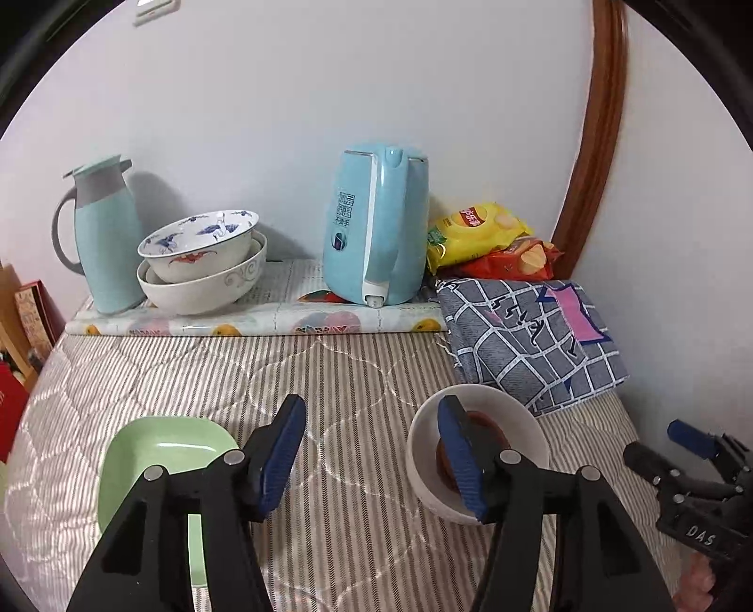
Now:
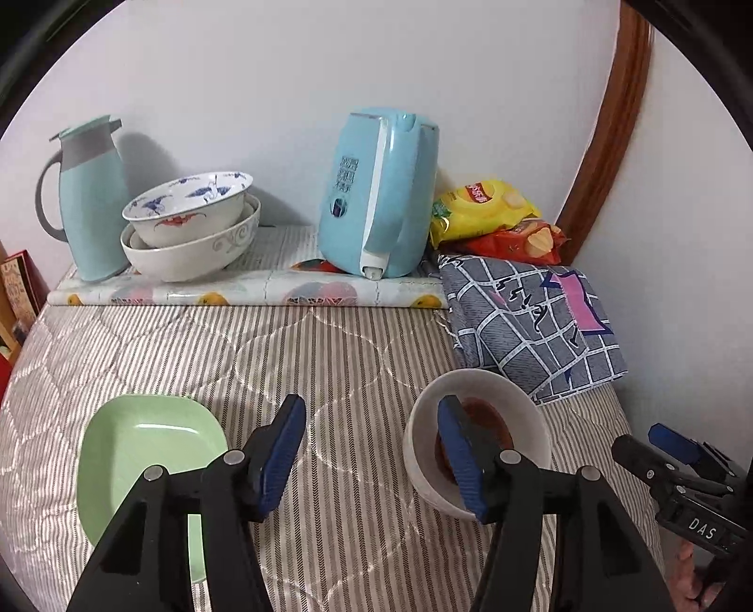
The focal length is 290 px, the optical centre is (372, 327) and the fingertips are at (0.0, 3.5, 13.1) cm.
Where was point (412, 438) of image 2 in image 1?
[412, 450]
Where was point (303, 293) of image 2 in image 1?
[310, 323]
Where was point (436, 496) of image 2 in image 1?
[440, 505]
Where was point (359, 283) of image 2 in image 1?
[361, 311]
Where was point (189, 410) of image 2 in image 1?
[206, 430]
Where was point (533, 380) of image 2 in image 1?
[530, 391]
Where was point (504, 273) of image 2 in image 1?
[499, 293]
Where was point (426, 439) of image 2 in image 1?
[427, 452]
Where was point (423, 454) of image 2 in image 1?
[425, 466]
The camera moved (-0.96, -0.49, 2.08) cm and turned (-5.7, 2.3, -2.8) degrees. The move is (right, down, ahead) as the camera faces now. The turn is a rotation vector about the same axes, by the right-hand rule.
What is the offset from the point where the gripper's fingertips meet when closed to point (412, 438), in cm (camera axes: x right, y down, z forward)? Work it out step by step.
In image 1: (412, 450)
Lens distortion: too large to triangulate
Depth ≈ 17.8 cm
Right of the camera ≈ 2.6 cm
Down from the camera ≈ 7.2 cm
From the fingertips = (right, down, depth) - fingertips = (2.6, 7.2, 17.8) - (0.0, 3.5, 13.1) = (2.6, 3.7, 4.7) cm
Between the fingers? no
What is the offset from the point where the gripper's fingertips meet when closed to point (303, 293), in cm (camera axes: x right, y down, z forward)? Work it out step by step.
In image 1: (310, 323)
Lens distortion: small
Corrected for the turn = (310, 323) rotated by (5.7, -2.3, 2.8) degrees = (298, 290)
Parallax in x = 298 - 303 = -5 px, too small to triangulate
Depth ≈ 30.1 cm
Right of the camera = (x - centre x) · depth / focal length = (303 - 372) · 30.1 / 290 = -7.2 cm
Down from the camera = (y - centre y) · depth / focal length = (293 - 327) · 30.1 / 290 = -3.5 cm
From the fingertips = (right, down, depth) - fingertips = (-7.2, -3.5, 30.1) - (0.0, 3.5, 13.1) = (-7.2, -7.0, 17.0) cm
Between the fingers? no
